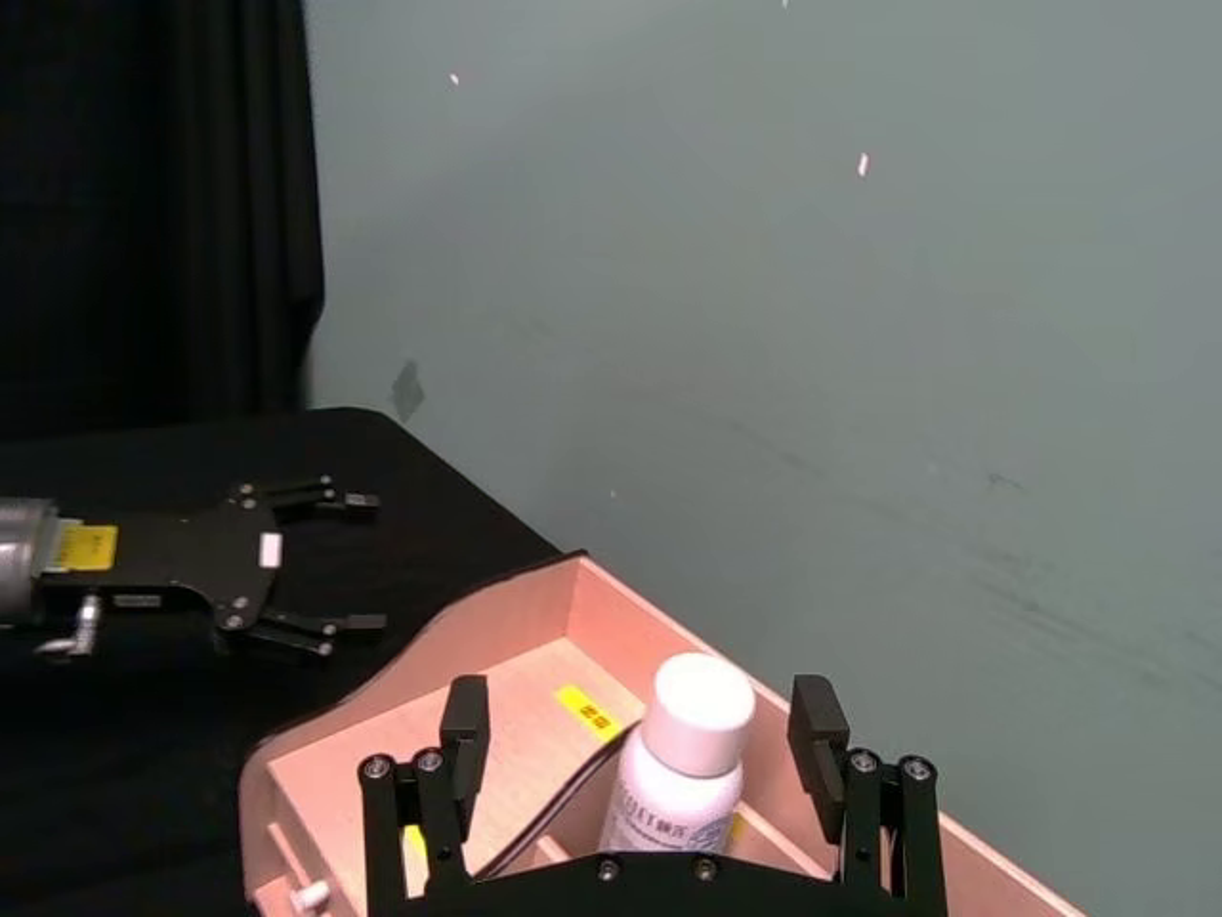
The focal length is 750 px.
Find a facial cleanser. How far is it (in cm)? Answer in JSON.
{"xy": [676, 774], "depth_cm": 25.3}
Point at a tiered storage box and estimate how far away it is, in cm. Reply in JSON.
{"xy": [413, 669], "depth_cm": 36.8}
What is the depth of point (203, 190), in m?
0.938
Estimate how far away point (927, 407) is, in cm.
42.8
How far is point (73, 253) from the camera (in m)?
0.924
